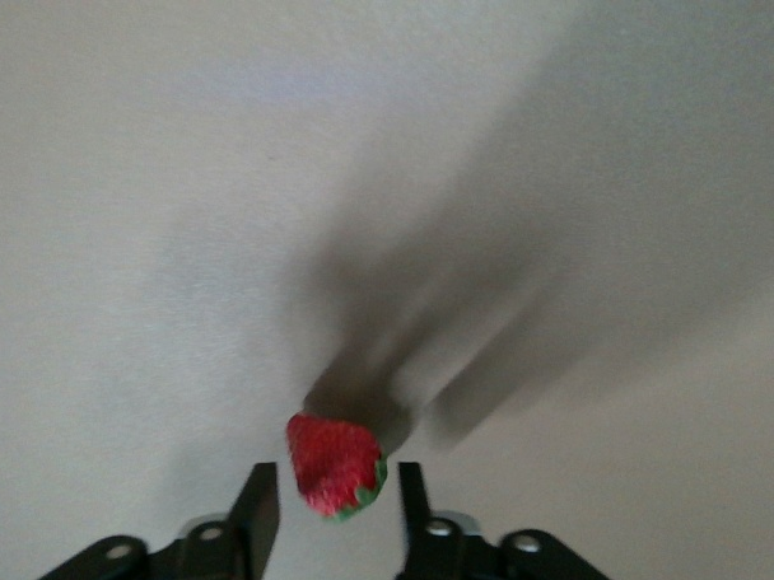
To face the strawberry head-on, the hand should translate 2 millimetres right and 15 millimetres up.
